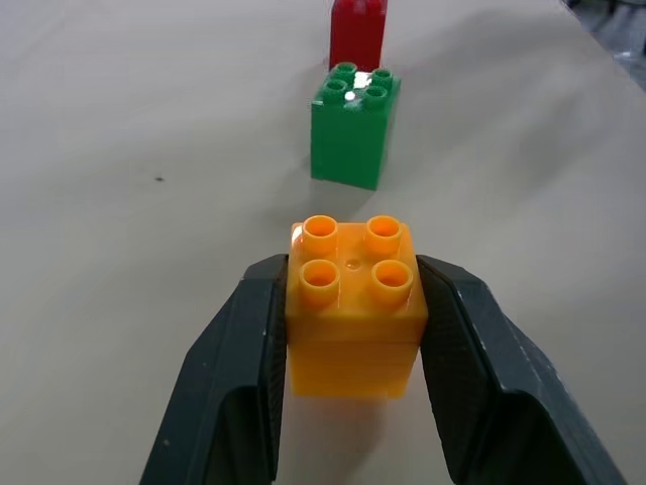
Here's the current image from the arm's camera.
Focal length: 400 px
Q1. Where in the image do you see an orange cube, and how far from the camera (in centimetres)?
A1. (x=354, y=308), 8 centimeters

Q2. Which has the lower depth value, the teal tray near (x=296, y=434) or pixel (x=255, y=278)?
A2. Not in this picture.

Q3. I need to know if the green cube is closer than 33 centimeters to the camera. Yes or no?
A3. Yes.

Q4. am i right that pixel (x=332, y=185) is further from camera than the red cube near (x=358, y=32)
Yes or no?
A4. No.

